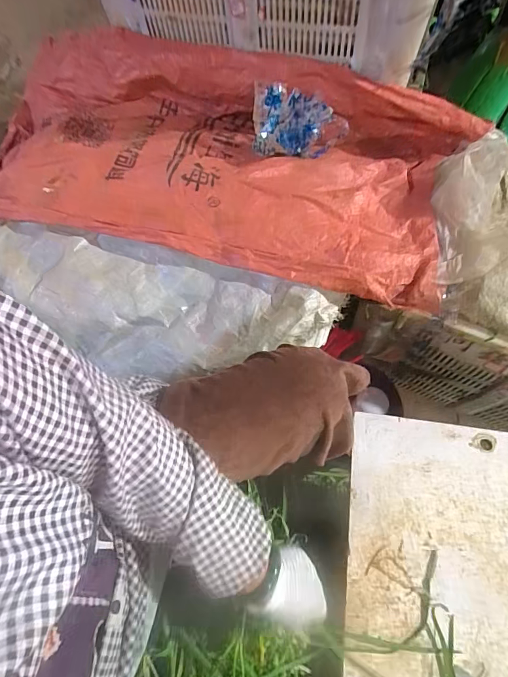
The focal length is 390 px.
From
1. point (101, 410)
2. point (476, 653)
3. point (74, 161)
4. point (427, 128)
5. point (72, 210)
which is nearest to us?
point (101, 410)

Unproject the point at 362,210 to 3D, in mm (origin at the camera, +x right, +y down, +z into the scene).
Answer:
(197, -232, 737)

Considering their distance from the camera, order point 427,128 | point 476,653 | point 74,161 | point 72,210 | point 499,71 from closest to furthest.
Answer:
point 476,653, point 72,210, point 74,161, point 427,128, point 499,71

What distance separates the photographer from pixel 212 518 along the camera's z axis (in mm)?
392

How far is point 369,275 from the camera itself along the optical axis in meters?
0.63

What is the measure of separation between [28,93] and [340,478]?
3.571ft

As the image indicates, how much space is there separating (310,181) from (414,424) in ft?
1.51

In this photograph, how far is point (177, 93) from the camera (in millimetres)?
810

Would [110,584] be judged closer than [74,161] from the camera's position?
Yes

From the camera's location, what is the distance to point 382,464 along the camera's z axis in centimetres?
61.6

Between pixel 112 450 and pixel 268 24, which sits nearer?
pixel 112 450

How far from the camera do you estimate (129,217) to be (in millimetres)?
659

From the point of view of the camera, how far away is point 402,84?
0.77 metres

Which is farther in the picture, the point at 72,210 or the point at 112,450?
the point at 72,210

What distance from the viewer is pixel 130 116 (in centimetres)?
82.1

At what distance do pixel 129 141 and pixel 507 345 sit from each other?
0.76 meters

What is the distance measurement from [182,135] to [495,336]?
65.7 cm

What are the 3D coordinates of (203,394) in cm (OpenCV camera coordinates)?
(-6.3, 7.0, 48.2)

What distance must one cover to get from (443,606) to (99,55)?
1100mm

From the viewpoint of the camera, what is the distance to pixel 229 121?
2.788ft

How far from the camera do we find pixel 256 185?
0.69 metres

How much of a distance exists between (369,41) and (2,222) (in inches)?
28.75

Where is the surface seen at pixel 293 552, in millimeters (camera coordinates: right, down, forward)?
(48, 265, 478)
